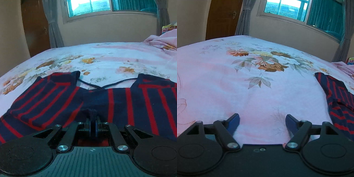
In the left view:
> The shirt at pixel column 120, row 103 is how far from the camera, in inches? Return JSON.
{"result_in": 6.5}
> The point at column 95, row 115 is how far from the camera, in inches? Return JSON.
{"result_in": 5.1}
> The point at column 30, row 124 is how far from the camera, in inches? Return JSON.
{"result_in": 6.4}
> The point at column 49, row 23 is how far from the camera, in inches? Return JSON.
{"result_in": 58.3}
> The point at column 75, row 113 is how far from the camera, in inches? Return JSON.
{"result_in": 6.7}
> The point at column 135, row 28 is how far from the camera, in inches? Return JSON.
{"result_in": 49.4}
